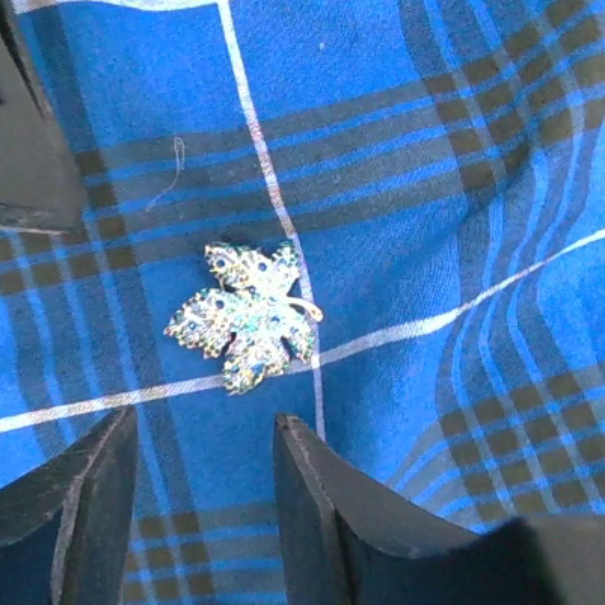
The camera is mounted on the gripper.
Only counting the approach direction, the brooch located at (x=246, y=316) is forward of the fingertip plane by 2.9 centimeters.
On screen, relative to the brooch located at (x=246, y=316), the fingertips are lower.
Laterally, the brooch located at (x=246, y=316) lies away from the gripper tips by 1.1 centimeters right.
